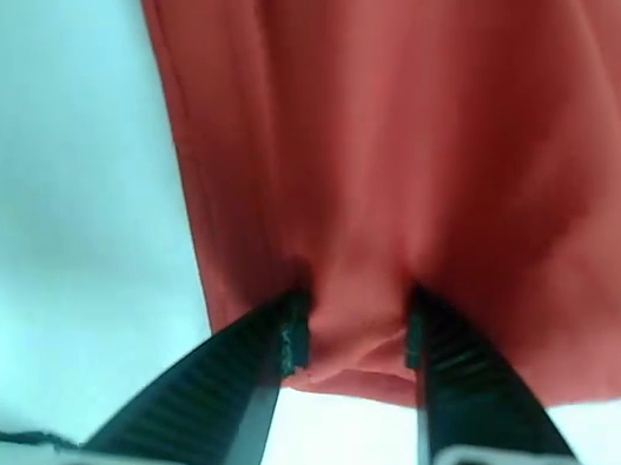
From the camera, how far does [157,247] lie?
12.3 cm

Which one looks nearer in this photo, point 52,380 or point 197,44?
point 197,44

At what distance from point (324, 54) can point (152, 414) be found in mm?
74

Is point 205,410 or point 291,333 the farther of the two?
point 291,333

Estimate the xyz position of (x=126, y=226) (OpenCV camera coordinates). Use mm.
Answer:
(-41, -1, 121)

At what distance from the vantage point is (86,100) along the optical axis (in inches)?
4.27

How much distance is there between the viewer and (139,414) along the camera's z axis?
0.090 metres

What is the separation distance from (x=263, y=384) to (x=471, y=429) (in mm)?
41

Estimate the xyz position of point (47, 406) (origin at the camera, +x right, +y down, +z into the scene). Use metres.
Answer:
(-0.071, 0.047, 0.147)

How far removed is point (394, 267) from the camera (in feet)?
0.423

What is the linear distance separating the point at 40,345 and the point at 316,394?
0.233 ft

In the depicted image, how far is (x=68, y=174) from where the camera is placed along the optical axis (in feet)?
0.381

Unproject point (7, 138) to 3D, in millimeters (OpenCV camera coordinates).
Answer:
(-62, -19, 113)

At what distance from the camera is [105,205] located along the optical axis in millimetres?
119

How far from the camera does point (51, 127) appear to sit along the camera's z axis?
0.112 m

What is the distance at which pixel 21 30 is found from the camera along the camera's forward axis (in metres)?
0.103

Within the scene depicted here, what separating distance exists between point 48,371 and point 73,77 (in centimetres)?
7.8

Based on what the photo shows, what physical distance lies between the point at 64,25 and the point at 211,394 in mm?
74

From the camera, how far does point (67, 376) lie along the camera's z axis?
0.141 meters

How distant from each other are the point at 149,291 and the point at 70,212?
0.98 inches
